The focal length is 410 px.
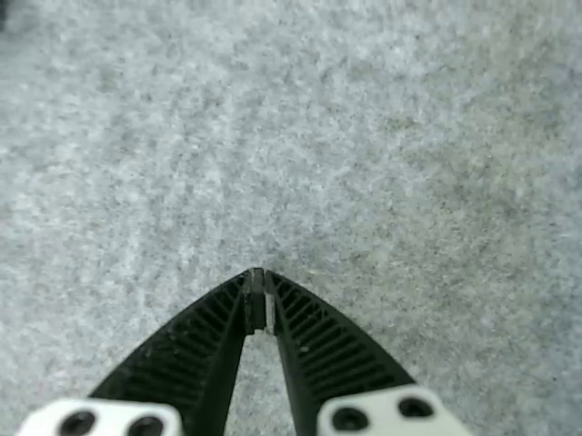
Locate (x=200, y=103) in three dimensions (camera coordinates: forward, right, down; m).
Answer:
(0.126, -0.024, -0.034)

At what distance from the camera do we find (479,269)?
0.13 metres

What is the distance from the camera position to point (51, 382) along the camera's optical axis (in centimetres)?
13.4

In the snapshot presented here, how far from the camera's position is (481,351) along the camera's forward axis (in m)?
0.14

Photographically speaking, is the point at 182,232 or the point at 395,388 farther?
the point at 182,232

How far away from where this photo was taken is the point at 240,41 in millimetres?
124

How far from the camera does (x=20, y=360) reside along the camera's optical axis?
13.4 cm

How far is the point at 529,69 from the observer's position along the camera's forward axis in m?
0.13

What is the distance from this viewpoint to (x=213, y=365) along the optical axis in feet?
0.28

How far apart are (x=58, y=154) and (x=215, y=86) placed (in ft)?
0.17

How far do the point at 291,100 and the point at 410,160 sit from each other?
4.1 centimetres

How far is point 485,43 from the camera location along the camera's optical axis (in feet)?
0.41

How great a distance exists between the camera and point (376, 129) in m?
0.13

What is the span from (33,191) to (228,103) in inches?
2.62

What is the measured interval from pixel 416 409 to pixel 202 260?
0.254 ft

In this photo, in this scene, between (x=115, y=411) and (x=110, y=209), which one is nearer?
(x=115, y=411)

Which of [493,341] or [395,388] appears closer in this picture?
[395,388]

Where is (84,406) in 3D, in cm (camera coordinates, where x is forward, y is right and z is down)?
(7.2, -3.4, 3.3)

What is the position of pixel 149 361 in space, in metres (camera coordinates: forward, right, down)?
(0.087, -0.027, 0.031)

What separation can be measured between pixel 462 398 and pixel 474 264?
45 millimetres

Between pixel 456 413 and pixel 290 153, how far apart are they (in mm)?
101
